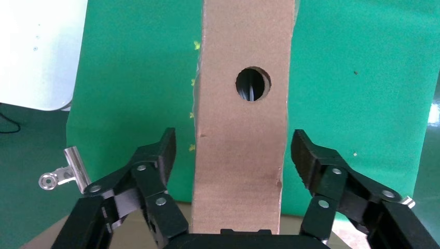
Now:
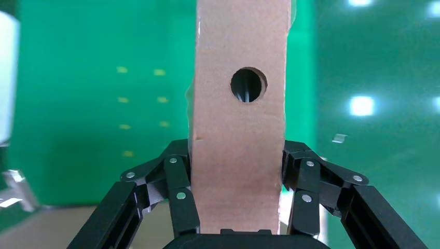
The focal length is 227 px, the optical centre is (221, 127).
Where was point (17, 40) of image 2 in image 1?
[89, 1]
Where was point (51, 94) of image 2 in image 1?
[117, 67]
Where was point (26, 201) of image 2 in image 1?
[83, 182]
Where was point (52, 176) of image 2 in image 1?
[110, 160]
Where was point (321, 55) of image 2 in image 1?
out of view
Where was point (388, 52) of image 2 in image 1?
out of view
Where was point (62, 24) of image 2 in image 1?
out of view
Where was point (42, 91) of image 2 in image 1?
[109, 62]
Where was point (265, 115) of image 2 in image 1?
moved
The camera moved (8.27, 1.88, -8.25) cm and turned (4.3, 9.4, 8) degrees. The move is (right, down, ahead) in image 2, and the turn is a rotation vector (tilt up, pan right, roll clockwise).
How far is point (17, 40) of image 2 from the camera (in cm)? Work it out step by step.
In image 1: (89, 1)
Lens distortion: small
Without the rotation = (89, 1) rotated by (-4.3, -9.4, -8) degrees = (22, 32)
Parallax in y = 32 - 40 = -8 px, too small to triangulate
Depth ≈ 42.3 cm
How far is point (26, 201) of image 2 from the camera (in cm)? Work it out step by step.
In image 1: (83, 182)
Lens distortion: small
Without the rotation = (83, 182) rotated by (-4.3, -9.4, -8) degrees = (33, 233)
Parallax in y = 233 - 201 = 32 px
Pixels from centre = 233 - 127 = 106 px
Depth = (focal length * move down - pixels from centre * move ahead) / parallax = (227 * 1.88 - 106 * (-8.25)) / 32 = (426.76 - (-874.5)) / 32 = 1301.26 / 32 = 40.7 cm
